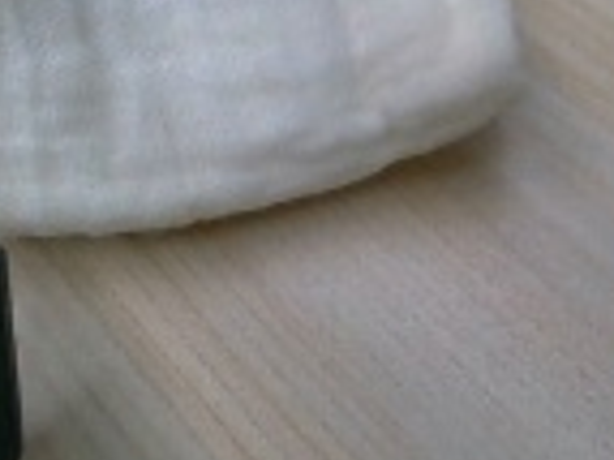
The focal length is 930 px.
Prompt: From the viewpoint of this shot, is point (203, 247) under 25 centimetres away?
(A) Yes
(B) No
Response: A

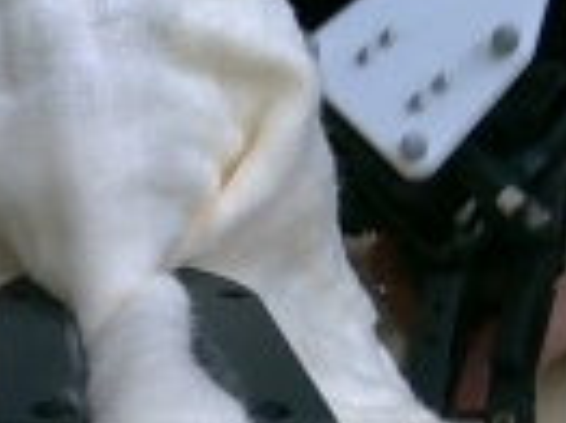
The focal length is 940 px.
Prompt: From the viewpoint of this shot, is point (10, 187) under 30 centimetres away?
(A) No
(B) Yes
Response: B

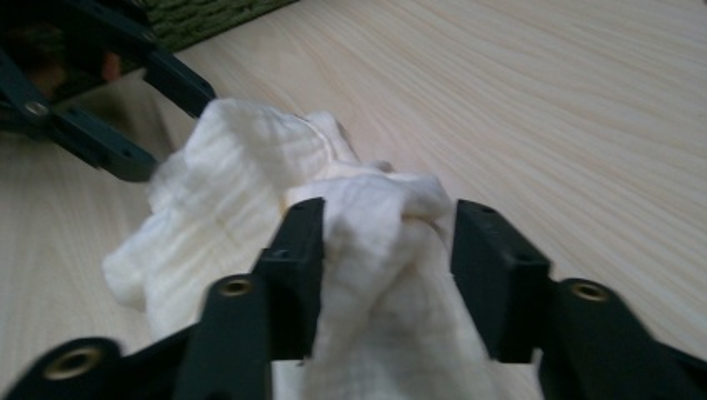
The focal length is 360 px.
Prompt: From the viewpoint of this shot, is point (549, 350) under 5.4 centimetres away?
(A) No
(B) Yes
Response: A

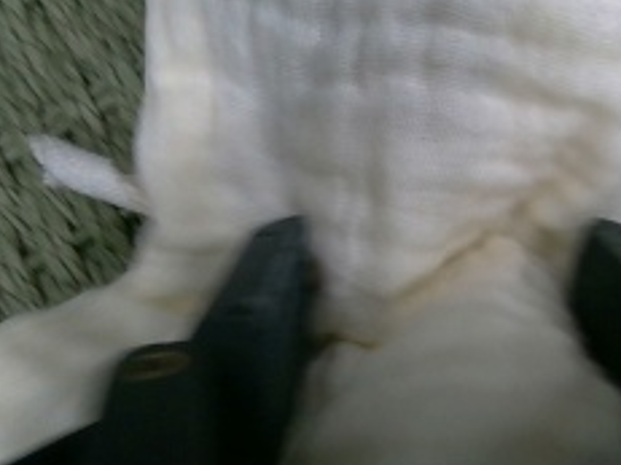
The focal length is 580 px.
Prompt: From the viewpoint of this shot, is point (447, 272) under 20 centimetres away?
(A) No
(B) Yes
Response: B

